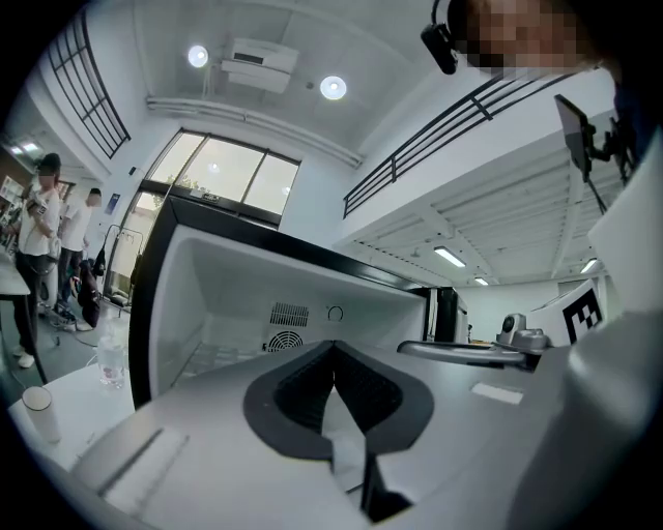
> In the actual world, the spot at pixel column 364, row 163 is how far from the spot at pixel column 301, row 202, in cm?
181.0 cm
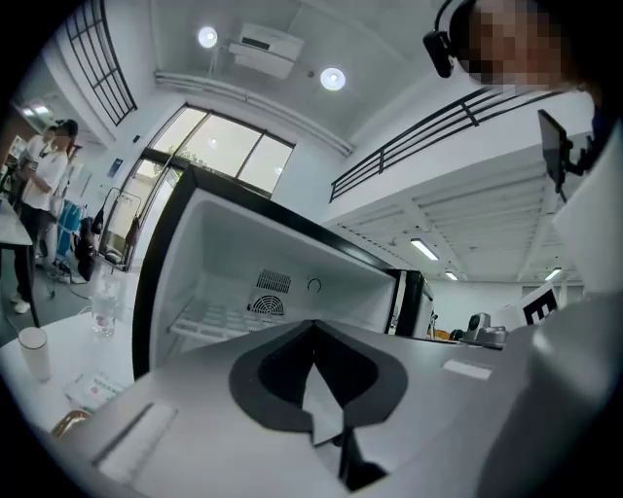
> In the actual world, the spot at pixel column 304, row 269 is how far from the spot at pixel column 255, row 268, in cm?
13.0 cm
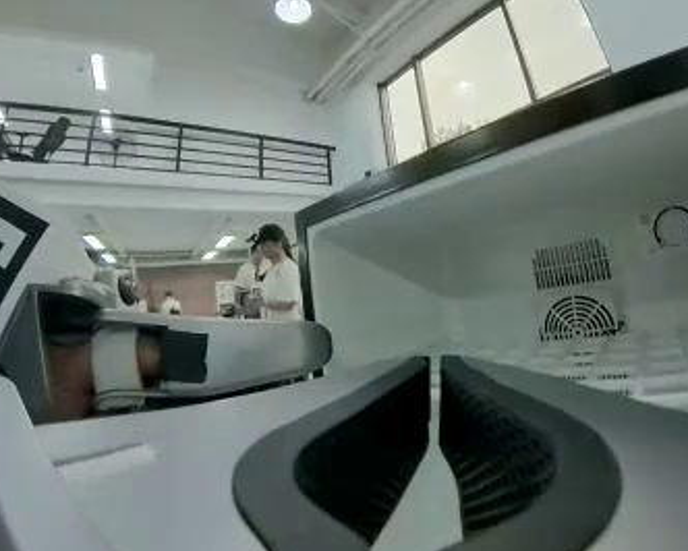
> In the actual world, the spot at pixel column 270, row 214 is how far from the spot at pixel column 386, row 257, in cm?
497.6 cm
